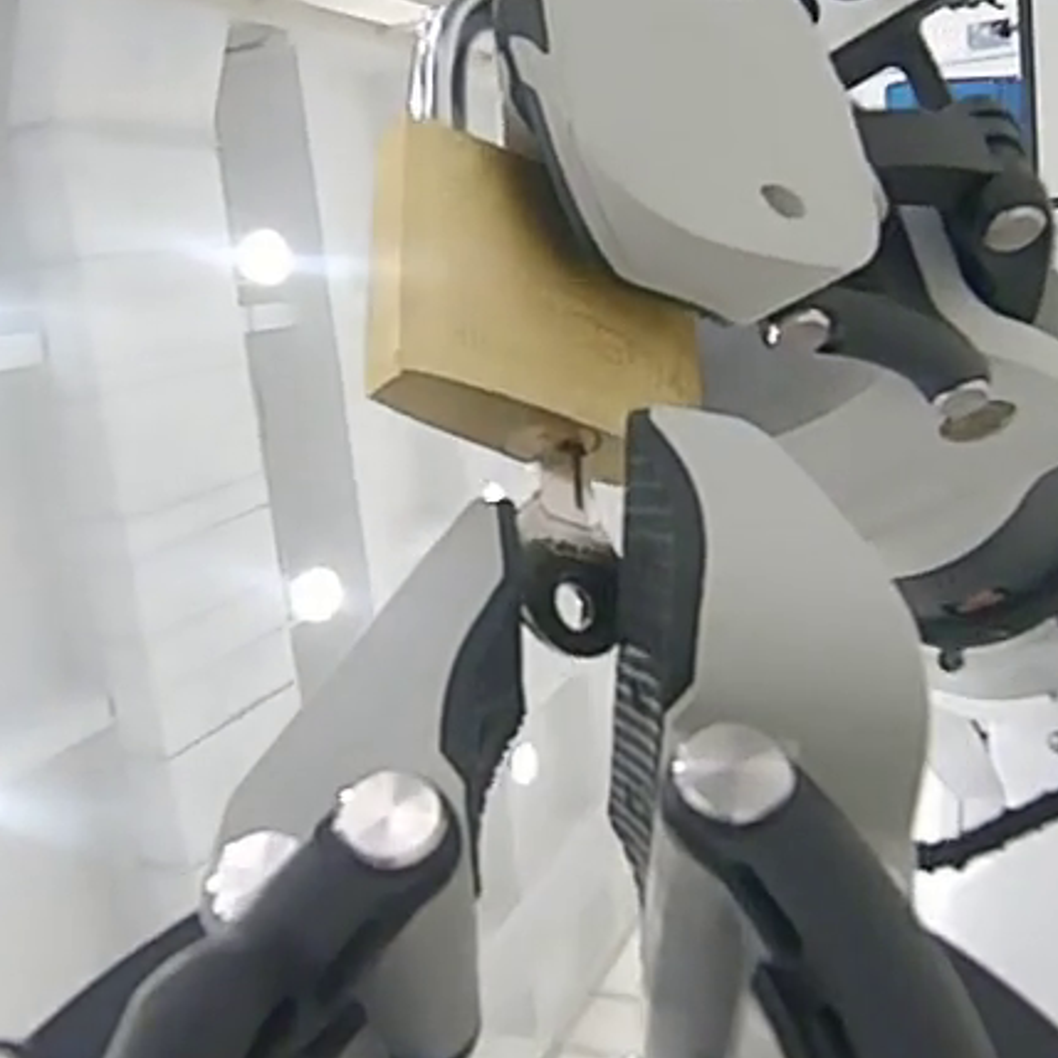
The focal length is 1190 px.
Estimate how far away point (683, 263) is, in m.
0.161
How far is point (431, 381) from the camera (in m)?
0.149
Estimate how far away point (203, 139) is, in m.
4.542
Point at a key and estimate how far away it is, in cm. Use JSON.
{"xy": [562, 582], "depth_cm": 14.8}
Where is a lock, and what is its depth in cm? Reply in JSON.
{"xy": [522, 292], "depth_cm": 15.6}
